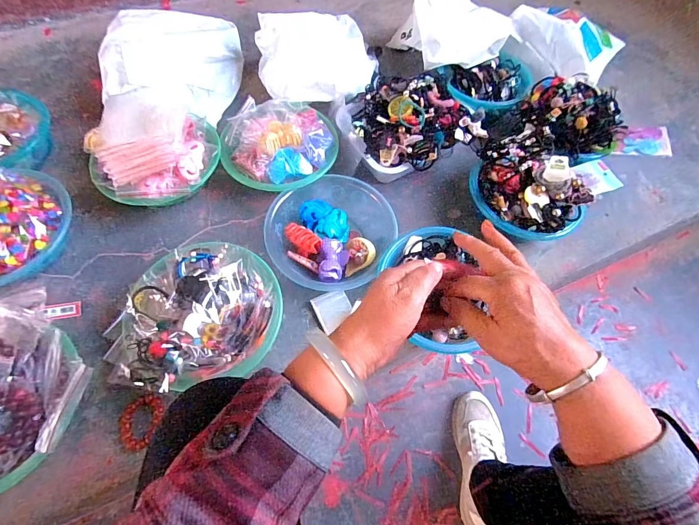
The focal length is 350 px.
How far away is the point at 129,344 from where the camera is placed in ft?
1.708

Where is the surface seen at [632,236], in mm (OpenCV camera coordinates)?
(613, -57, 745)

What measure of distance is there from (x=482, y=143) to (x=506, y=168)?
81 mm

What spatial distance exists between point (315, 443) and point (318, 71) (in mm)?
817

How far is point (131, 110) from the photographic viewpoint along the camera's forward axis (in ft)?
2.195

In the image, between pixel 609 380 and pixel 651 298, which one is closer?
pixel 609 380

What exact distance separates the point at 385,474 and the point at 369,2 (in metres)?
1.306

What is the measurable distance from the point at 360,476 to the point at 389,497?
0.216 ft

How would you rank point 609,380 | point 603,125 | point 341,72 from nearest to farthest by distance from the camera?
point 609,380
point 603,125
point 341,72

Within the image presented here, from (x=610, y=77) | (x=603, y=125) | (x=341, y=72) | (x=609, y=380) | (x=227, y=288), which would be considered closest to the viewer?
(x=609, y=380)

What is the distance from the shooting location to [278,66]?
0.811 m

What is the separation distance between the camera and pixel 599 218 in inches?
30.02

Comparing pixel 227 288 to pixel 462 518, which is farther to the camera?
pixel 462 518

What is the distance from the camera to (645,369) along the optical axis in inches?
32.07

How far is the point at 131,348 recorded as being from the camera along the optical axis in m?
0.520

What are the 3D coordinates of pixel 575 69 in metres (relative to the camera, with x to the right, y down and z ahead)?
(0.542, -0.465, 0.820)

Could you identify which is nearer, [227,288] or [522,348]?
[522,348]

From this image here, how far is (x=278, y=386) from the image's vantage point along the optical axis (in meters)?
0.256

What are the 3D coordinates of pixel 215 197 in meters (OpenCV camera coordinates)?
(-0.281, -0.138, 0.725)

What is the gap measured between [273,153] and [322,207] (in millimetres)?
141

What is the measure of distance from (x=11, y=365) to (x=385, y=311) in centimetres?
53.1

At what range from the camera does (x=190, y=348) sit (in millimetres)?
518

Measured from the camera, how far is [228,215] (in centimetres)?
71.5
